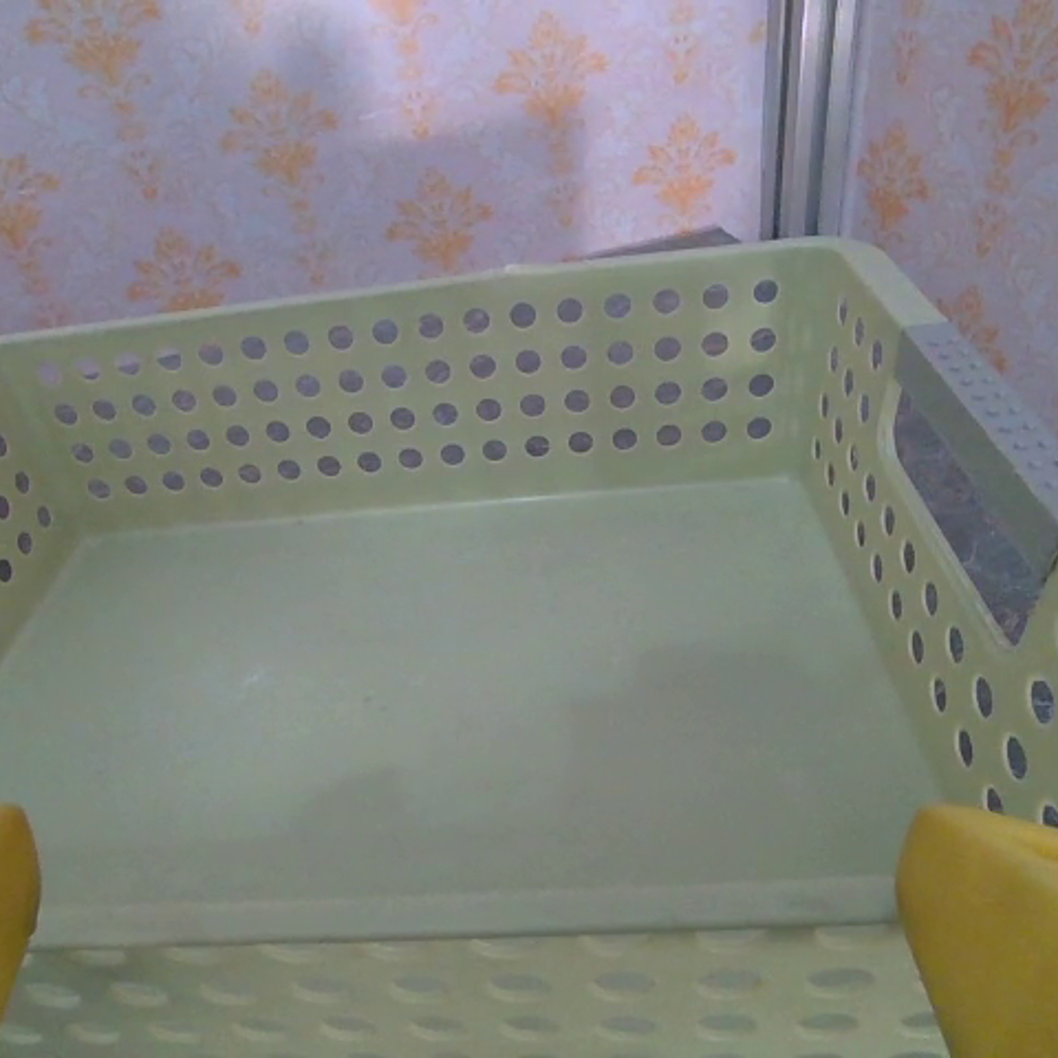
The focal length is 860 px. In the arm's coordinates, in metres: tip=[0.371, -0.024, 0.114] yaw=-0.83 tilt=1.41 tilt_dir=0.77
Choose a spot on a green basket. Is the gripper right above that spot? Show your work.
Green basket: pixel (527, 611)
Where the gripper would land: (502, 965)
Offset right in the image ≈ 0.002 m
Offset up in the image ≈ 0.144 m
Image right, in the arm's axes = (cos(yaw), sin(yaw)) = (cos(-0.83), sin(-0.83)) = (0.675, -0.738)
Image up, in the arm's axes = (-sin(yaw), cos(yaw)) = (0.738, 0.675)
Move = offset right × image right + offset up × image up = 0.002 × (0.675, -0.738) + 0.144 × (0.738, 0.675) = (0.108, 0.096) m
Goal = tip + move = (0.371, -0.024) + (0.108, 0.096) = (0.479, 0.072) m
Distance to move = √(0.108² + 0.096²) = 0.144 m
Lined up (within 0.02 m)? 0.144 ≥ 0.02, so no
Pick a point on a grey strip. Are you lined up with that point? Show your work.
Grey strip: pixel (1026, 474)
Where the gripper would land: (502, 965)
Offset right in the image ≈ 0.097 m
Offset up in the image ≈ 0.072 m
Image right, in the arm's axes = (cos(yaw), sin(yaw)) = (cos(-0.83), sin(-0.83)) = (0.675, -0.738)
Image up, in the arm's axes = (-sin(yaw), cos(yaw)) = (0.738, 0.675)
Move = offset right × image right + offset up × image up = 0.097 × (0.675, -0.738) + 0.072 × (0.738, 0.675) = (0.119, -0.023) m
Goal = tip + move = (0.371, -0.024) + (0.119, -0.023) = (0.490, -0.047) m
Distance to move = √(0.119² + (-0.023)²) = 0.121 m
Lined up (within 0.02 m)? 0.121 ≥ 0.02, so no
